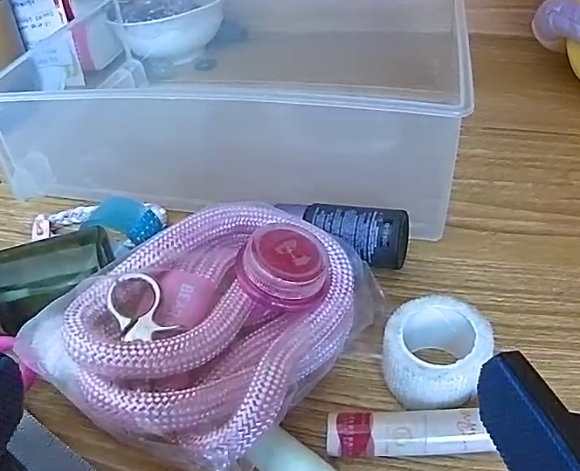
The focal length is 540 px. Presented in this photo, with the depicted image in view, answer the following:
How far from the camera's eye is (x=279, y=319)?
186mm

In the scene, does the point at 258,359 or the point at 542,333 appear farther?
the point at 542,333

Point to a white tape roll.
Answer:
[435,353]

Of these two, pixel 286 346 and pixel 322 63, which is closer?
pixel 286 346

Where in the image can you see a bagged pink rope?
[208, 353]

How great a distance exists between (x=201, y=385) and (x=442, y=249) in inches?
5.43

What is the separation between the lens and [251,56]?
37.5 centimetres

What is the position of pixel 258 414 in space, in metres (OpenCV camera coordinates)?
(-0.009, 0.053, 0.152)

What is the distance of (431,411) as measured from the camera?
6.69 inches

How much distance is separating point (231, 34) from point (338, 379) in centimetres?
26.5

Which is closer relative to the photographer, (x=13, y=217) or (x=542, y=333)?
(x=542, y=333)

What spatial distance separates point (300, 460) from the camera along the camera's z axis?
159 millimetres

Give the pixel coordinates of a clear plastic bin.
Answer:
(243, 144)

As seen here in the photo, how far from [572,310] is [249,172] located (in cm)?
16.0

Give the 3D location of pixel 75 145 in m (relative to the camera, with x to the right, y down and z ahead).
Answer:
(-0.112, -0.047, 0.265)

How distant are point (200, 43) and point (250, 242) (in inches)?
9.41

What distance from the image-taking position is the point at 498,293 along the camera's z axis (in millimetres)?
222

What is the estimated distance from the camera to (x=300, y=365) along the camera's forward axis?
0.572 ft

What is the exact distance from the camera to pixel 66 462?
0.162 metres

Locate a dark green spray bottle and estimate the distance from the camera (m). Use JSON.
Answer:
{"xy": [33, 279], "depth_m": 0.201}

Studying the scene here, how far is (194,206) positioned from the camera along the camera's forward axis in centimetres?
27.7

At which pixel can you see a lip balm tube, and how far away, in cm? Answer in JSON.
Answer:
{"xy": [409, 433], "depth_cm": 16.4}
